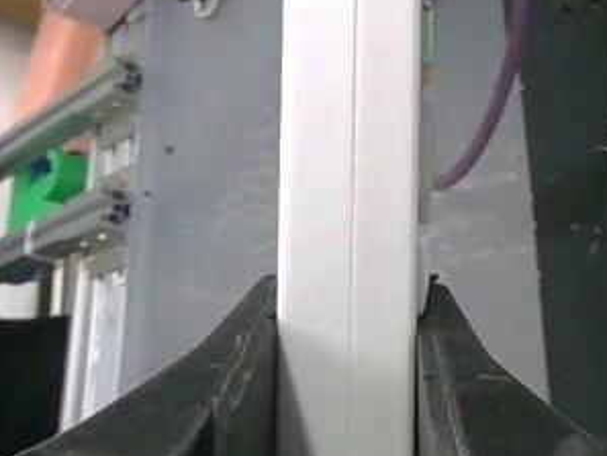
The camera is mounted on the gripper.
farther from viewpoint the spot at pixel (464, 330) vs the spot at pixel (591, 131): The spot at pixel (591, 131)
the spot at pixel (419, 336)/the spot at pixel (231, 420) farther from lens: The spot at pixel (419, 336)
camera depth of the spot at pixel (334, 436): 118 millimetres
depth to the spot at pixel (238, 383): 99 millimetres
the spot at pixel (285, 369) observed depth: 117 millimetres
d(the spot at pixel (238, 383), the spot at pixel (464, 330)): 34 millimetres
distance the spot at pixel (334, 436) to the spot at pixel (285, 369): 11 millimetres
